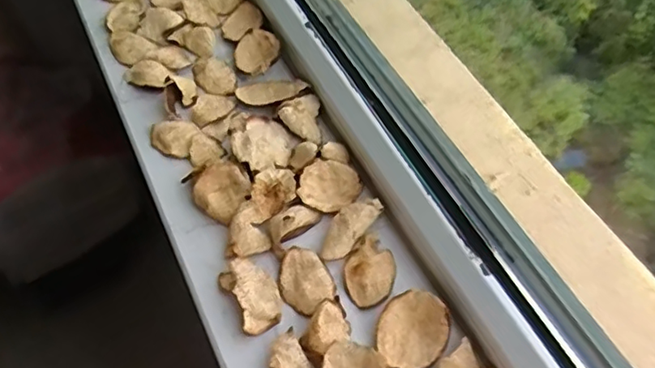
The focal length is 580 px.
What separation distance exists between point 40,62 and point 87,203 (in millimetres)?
294

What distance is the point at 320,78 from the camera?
0.488 meters

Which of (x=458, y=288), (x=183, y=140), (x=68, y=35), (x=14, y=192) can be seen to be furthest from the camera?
(x=68, y=35)

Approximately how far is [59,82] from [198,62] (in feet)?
2.290

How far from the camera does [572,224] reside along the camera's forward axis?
0.474 metres

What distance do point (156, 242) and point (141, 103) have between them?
2.754 ft

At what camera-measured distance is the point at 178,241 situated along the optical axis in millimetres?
433

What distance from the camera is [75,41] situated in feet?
3.729

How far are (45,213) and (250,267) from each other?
0.855 metres

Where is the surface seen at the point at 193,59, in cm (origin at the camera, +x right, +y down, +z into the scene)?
(-12.4, -11.5, 53.3)

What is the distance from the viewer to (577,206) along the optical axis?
0.490m

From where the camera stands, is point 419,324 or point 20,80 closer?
point 419,324

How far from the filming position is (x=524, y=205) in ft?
1.552

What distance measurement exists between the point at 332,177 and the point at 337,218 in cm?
4.2

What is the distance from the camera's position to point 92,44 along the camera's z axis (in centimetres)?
55.7

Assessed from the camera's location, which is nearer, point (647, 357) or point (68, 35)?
point (647, 357)

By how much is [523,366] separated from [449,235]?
0.093 metres

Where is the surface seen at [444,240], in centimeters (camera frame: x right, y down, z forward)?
(7.9, 3.8, 38.8)

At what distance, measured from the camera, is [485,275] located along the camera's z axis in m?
0.372

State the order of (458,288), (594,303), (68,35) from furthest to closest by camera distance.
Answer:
1. (68,35)
2. (594,303)
3. (458,288)

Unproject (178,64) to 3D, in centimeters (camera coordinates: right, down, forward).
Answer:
(-13.4, -10.8, 52.1)

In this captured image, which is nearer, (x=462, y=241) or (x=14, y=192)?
(x=462, y=241)

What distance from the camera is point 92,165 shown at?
3.685 feet
